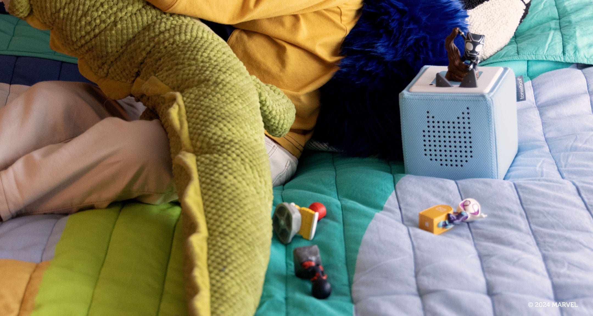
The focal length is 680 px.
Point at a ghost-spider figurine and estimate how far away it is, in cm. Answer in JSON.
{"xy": [463, 214], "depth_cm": 71.7}
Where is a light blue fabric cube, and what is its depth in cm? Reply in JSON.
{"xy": [460, 125], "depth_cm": 79.9}
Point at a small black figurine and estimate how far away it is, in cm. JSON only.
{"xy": [461, 61], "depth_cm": 80.3}
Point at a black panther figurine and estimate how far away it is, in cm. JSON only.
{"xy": [472, 49], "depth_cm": 79.0}
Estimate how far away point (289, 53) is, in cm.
84.5
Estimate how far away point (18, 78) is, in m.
1.07
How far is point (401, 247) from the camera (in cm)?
69.1
